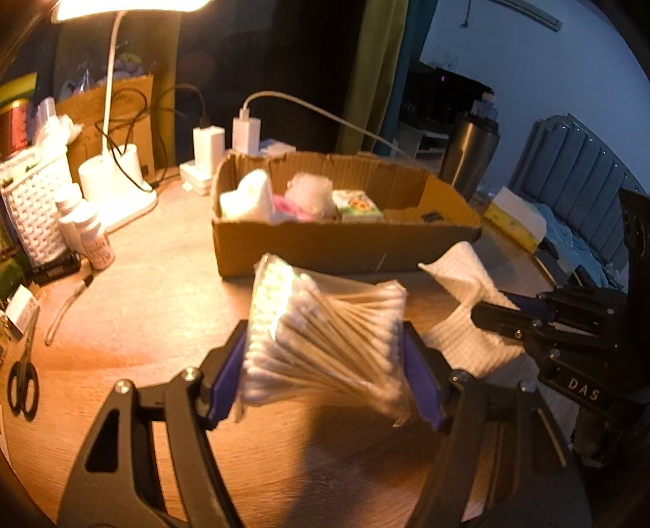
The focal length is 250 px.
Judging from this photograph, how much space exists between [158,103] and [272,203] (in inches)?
15.26

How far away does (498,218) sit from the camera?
1.185ft

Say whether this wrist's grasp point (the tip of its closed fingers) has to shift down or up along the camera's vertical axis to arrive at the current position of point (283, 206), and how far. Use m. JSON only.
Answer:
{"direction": "up", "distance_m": 0.079}

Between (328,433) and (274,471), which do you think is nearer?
(274,471)

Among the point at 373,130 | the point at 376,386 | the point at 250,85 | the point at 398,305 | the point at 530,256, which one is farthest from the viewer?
the point at 373,130

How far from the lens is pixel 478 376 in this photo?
11.1cm

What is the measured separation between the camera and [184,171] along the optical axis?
29.6 cm

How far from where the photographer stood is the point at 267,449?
0.117 meters

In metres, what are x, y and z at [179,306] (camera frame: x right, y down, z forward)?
(-0.118, 0.036, 0.177)

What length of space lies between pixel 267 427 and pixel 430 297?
188 millimetres

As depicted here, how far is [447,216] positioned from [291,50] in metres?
0.854

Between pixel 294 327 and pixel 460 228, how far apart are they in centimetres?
18.4

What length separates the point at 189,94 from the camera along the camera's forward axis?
0.516 m

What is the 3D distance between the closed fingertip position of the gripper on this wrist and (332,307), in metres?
0.028

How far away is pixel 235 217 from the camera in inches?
6.23

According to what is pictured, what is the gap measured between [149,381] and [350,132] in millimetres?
948

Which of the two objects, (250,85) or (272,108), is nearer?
(250,85)

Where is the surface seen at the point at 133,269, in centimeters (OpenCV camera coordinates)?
(-18.5, 0.7, 19.1)

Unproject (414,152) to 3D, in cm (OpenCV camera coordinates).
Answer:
(45.0, -53.9, 108.0)

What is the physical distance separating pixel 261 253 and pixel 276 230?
2.7cm

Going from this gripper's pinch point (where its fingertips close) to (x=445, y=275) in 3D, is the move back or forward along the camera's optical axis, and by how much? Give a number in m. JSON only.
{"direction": "forward", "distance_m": 0.029}

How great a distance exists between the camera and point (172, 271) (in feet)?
0.659

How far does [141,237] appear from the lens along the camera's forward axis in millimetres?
223

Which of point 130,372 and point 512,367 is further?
point 512,367

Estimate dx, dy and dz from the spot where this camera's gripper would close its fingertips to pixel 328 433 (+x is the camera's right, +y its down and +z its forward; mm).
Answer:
(4, 74, 0)

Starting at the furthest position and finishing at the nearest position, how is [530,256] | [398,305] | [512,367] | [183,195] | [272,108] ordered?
[272,108] → [530,256] → [183,195] → [512,367] → [398,305]

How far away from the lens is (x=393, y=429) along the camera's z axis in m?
0.136
